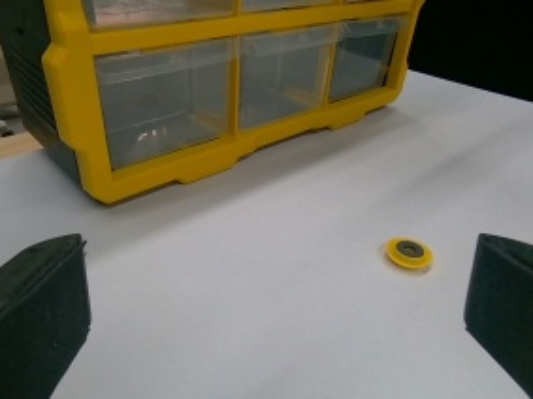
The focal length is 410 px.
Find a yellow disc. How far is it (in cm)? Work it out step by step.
Position in the image: (409, 255)
Endpoints: (387, 253), (432, 253)
Size in pixels = 432 - 387 = 45 px
Real size ~ 2.9 cm
Distance from the camera = focal length * real size / size in pixels = 410 * 2.9 / 45 = 26.4 cm
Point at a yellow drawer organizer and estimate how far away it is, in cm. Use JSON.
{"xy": [162, 85], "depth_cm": 29.5}
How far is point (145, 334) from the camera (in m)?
0.213
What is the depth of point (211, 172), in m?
0.348
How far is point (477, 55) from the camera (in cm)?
70.3
